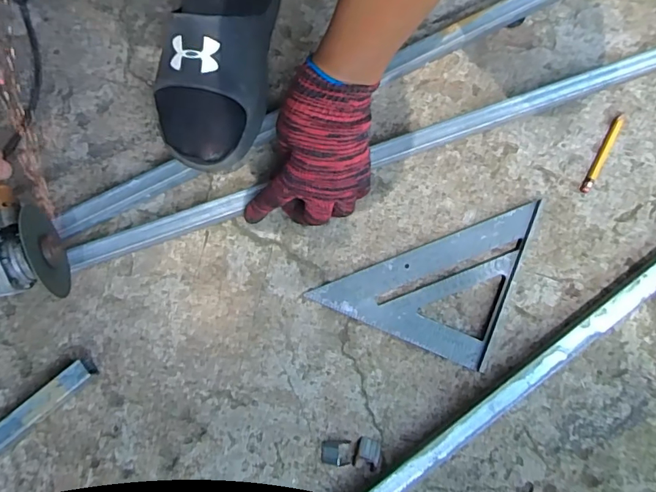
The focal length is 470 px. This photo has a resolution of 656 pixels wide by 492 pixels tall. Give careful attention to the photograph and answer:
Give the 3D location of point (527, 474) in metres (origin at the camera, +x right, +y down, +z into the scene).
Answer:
(0.180, 0.207, 0.429)

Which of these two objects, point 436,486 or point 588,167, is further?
point 588,167

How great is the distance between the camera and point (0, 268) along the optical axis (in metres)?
0.386

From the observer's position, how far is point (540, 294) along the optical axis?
1.512 ft

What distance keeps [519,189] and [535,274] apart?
88mm

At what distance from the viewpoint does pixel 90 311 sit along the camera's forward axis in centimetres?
47.0

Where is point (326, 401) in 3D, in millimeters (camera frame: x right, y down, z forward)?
(-1, 146, 445)

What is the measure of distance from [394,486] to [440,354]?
0.401 feet

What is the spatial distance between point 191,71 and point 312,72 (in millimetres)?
126

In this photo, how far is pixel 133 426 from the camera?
0.445 meters

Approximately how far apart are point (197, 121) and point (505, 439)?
1.342 ft

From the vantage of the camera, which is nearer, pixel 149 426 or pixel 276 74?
pixel 149 426

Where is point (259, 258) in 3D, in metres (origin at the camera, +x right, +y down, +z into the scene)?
(-0.069, 0.013, 0.477)

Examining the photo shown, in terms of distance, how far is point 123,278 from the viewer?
47.5 centimetres

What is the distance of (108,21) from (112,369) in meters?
0.381

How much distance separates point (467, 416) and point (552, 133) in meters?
0.300

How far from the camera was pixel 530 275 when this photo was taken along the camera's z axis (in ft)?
1.523

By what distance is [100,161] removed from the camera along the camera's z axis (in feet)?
1.643

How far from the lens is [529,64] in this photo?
0.511m

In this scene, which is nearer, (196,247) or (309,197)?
(309,197)

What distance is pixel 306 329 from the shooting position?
46.1 cm
